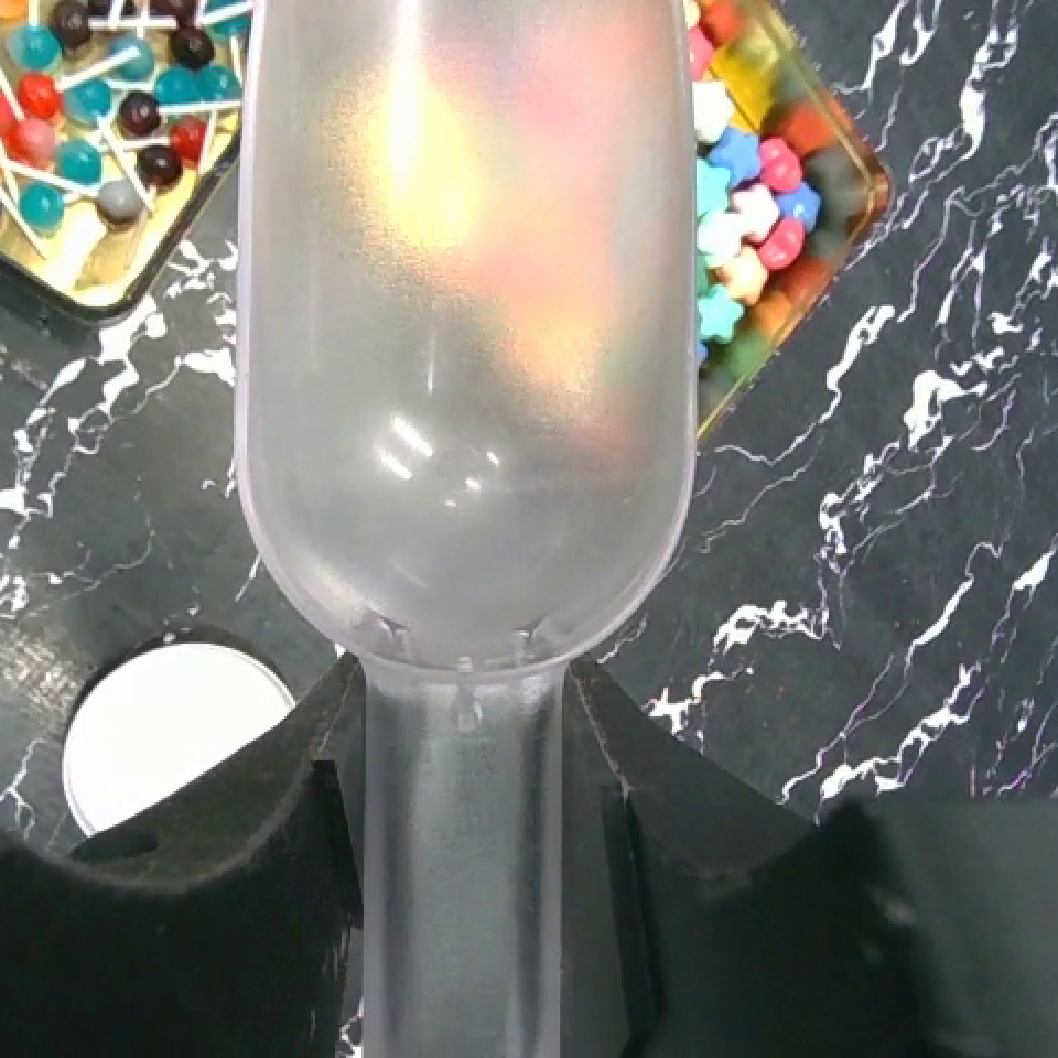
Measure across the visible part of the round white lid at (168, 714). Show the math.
True span ≈ 7.8 cm
Endpoints: (62, 783), (255, 659)
Span in the image = √((255 − 62)² + (783 − 659)²) = 229 px
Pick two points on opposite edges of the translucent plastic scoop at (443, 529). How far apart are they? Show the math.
True span ≈ 5.0 cm
Endpoints: (252, 529), (677, 529)
Span in the image = 677 − 252 = 425 px
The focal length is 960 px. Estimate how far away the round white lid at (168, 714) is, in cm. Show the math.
Distance = focal length × true span / span in the image = 960 × 7.8 / 229 = 32.7 cm
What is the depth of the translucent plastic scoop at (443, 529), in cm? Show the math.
Distance = focal length × true span / span in the image = 960 × 5.0 / 425 = 11.3 cm
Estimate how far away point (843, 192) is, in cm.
39.9
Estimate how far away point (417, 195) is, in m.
0.102
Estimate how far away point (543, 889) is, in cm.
11.4
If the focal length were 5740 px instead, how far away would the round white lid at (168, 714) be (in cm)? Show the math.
Distance = focal length × true span / span in the image = 5740 × 7.8 / 229 = 195.5 cm
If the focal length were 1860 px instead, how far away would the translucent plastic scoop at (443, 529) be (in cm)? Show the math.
Distance = focal length × true span / span in the image = 1860 × 5.0 / 425 = 21.9 cm
